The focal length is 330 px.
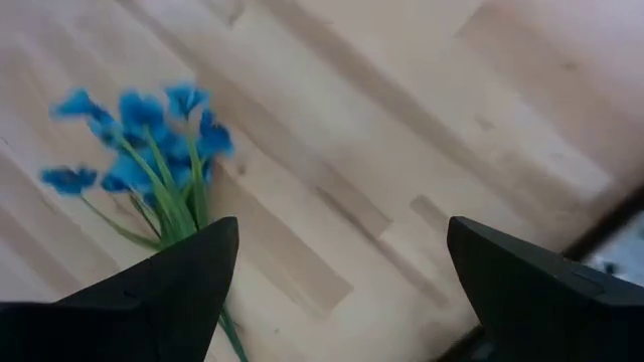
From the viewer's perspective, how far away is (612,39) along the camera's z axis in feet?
0.644

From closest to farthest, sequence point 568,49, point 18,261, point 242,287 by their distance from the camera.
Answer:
point 568,49 < point 242,287 < point 18,261

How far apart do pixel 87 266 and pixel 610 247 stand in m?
0.397

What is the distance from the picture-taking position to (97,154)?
10.79 inches

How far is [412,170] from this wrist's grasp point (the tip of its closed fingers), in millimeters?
133

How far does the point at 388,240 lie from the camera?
0.238 m

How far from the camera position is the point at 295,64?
9.21 inches

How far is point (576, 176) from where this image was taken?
0.209 m

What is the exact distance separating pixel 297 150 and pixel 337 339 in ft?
0.495

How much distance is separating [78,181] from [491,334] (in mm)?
261

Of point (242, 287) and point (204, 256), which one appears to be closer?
point (204, 256)

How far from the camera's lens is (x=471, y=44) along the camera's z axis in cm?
21.1

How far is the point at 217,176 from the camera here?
25.6 cm

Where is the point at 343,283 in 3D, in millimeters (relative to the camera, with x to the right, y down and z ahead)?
(18, 80, 248)

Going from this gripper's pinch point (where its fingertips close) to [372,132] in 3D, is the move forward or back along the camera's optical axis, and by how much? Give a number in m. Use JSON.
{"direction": "forward", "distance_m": 0.121}

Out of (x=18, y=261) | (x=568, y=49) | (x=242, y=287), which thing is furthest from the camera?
(x=18, y=261)

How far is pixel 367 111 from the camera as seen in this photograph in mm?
229

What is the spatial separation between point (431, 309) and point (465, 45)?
185 mm

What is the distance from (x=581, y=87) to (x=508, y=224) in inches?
3.81

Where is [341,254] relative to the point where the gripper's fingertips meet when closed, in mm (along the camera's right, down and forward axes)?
(5, 40, 137)

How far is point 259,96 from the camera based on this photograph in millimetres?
242

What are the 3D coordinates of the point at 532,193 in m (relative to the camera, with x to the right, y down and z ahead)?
(0.141, 0.011, 0.215)

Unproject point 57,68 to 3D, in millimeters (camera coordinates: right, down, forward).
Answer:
(-219, -91, 270)

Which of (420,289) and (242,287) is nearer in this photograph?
(420,289)

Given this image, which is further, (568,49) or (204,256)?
(568,49)

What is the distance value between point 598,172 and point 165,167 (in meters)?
0.281

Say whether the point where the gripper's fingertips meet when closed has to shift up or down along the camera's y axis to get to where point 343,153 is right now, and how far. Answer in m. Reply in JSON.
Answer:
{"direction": "up", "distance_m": 0.036}
